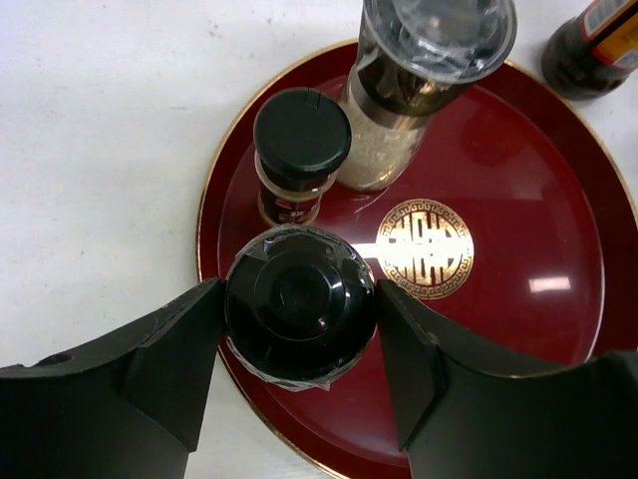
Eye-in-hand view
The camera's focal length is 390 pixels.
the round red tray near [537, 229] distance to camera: 11.2 in
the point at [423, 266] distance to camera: 10.5 in
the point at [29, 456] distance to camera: 2.1 in
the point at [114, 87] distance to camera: 10.5 in
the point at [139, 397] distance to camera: 3.1 in
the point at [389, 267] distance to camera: 10.4 in
